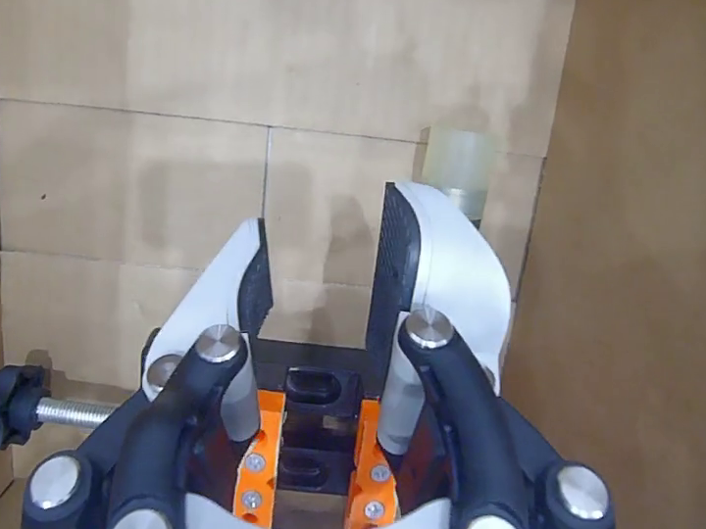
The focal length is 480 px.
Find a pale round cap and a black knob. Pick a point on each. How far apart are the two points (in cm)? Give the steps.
Pale round cap: pixel (457, 160), depth ≈ 18.9 cm
Black knob: pixel (11, 413), depth ≈ 18.6 cm
Difference in the image plane ≈ 20.2 cm
Depth difference = 18.9 - 18.6 = 0.3 cm
Distance = √(difference in the image plane² + depth difference²) = √(20.2² + 0.3²) = 20.2 cm
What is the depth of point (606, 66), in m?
0.161
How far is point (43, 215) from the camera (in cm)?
18.9
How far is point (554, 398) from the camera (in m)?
0.181
